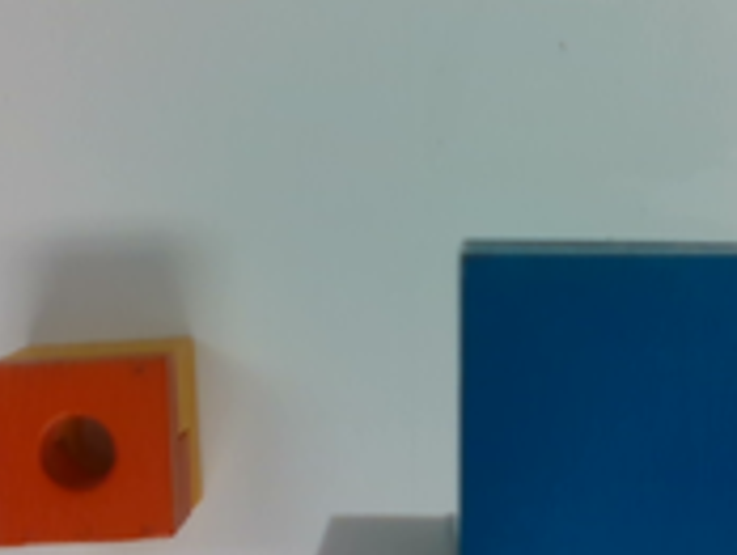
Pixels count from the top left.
the surface at (396, 57) z distance from camera (inches): 12.0
the surface at (396, 57) to the surface at (10, 171) dist (inches): 3.7
measured depth of the surface at (277, 99) (inches): 12.1
the surface at (400, 341) → the surface at (95, 112) length (inches): 3.5
estimated depth of the surface at (188, 506) (inches): 12.0
